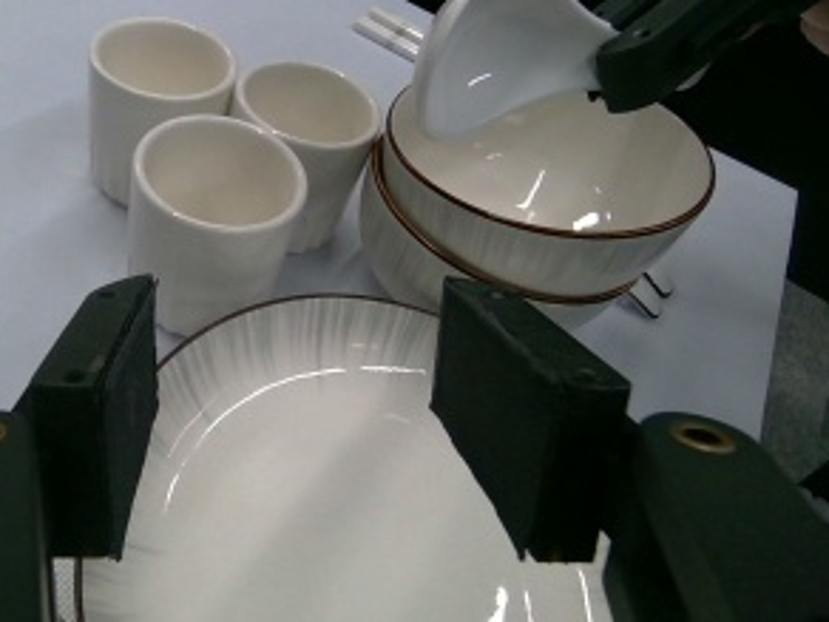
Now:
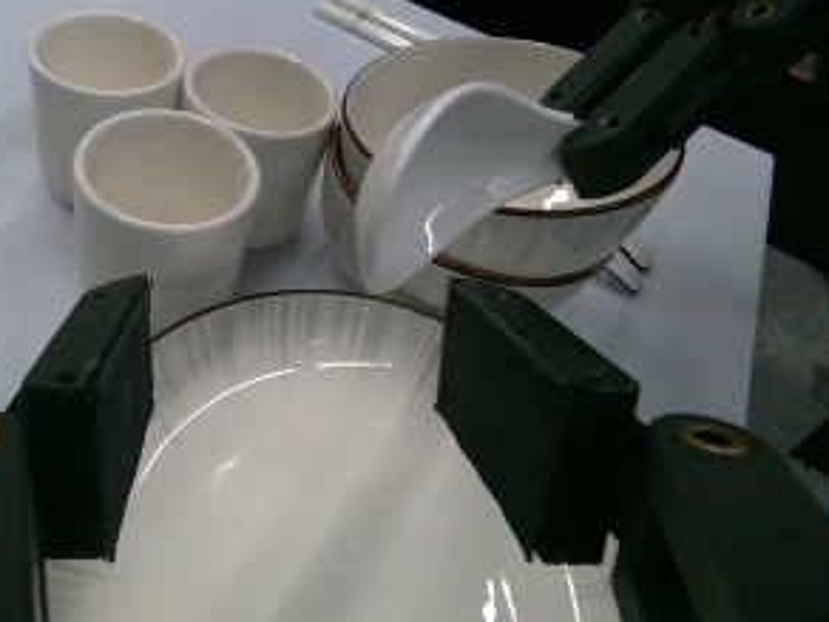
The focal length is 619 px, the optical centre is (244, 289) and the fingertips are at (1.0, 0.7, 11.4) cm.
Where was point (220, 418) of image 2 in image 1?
[256, 412]
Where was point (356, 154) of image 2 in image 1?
[398, 167]
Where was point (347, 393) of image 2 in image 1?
[377, 395]
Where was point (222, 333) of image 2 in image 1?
[263, 331]
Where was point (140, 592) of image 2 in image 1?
[164, 582]
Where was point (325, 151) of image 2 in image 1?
[365, 163]
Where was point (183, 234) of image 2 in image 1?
[232, 235]
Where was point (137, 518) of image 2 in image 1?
[171, 506]
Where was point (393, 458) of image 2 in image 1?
[414, 458]
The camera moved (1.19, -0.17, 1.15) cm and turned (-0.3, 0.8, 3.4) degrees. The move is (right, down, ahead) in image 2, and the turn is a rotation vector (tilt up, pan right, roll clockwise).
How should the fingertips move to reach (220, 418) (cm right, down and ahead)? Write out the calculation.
Same point in image 1: (256, 412)
Lens distortion: small
Without the rotation = (256, 412) rotated by (0.3, -0.8, -3.4) degrees = (255, 408)
Parallax in x = 255 - 220 = 35 px
Pixels from centre = 255 - 244 = 11 px
Depth = (focal length · move right - pixels from centre · move ahead) / parallax = (619 · 1.19 - 11 · 1.15) / 35 = (736.61 - 12.65) / 35 = 723.96 / 35 = 20.7 cm
Right of the camera = (x - centre x) · depth / focal length = (220 - 244) · 20.7 / 619 = -0.8 cm
Down from the camera = (y - centre y) · depth / focal length = (418 - 289) · 20.7 / 619 = 4.3 cm
From the fingertips = (right, down, depth) - fingertips = (-0.8, 4.3, 20.7) - (1.0, 0.7, 11.4) = (-1.8, 3.6, 9.3) cm
Between the fingers? no
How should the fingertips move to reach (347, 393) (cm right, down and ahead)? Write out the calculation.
Same point in image 1: (377, 395)
Lens distortion: small
Without the rotation = (377, 395) rotated by (0.3, -0.8, -3.4) degrees = (374, 384)
Parallax in x = 374 - 347 = 27 px
Pixels from centre = 374 - 244 = 130 px
Depth = (focal length · move right - pixels from centre · move ahead) / parallax = (619 · 1.19 - 130 · 1.15) / 27 = (736.61 - 149.5) / 27 = 587.11 / 27 = 21.7 cm
Right of the camera = (x - centre x) · depth / focal length = (347 - 244) · 21.7 / 619 = 3.6 cm
Down from the camera = (y - centre y) · depth / focal length = (393 - 289) · 21.7 / 619 = 3.6 cm
From the fingertips = (right, down, depth) - fingertips = (3.6, 3.6, 21.7) - (1.0, 0.7, 11.4) = (2.6, 2.9, 10.3) cm
Between the fingers? no
